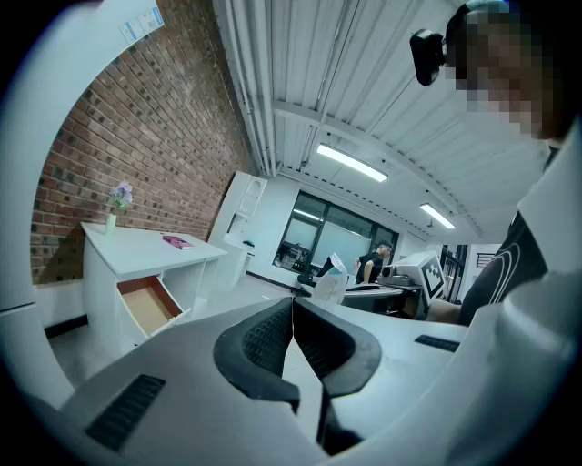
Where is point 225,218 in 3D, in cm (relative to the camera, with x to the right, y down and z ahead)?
(-117.0, -22.4, 224.1)

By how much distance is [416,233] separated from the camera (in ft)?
13.743

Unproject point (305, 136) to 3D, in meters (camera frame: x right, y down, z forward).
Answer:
(0.249, -1.902, 2.405)

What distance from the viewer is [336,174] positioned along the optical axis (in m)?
3.350

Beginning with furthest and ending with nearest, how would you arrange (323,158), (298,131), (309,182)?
1. (309,182)
2. (323,158)
3. (298,131)

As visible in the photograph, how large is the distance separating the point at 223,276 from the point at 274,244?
63.96 inches

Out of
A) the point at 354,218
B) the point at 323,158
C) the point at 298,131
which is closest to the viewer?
the point at 298,131

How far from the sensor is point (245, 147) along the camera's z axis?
7.825 feet

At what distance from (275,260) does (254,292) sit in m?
1.338

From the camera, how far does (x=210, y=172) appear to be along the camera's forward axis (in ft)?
5.576

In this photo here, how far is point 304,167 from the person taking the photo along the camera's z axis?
364.3 centimetres

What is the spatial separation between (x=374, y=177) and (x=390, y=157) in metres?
0.460

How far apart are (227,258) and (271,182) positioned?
2457 mm

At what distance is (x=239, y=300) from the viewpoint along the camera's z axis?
214.9 centimetres

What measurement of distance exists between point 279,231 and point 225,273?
70.81 inches

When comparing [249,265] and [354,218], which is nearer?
[249,265]

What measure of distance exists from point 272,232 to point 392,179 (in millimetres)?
3182

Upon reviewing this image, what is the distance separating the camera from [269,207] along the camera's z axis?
11.954 feet

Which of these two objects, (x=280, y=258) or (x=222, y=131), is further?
(x=280, y=258)

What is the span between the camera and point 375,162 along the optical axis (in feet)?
7.720

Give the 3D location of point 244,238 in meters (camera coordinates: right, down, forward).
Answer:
(-1.247, 0.161, 3.431)

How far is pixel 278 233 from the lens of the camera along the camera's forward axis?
3.614m

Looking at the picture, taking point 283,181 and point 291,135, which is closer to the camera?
point 291,135
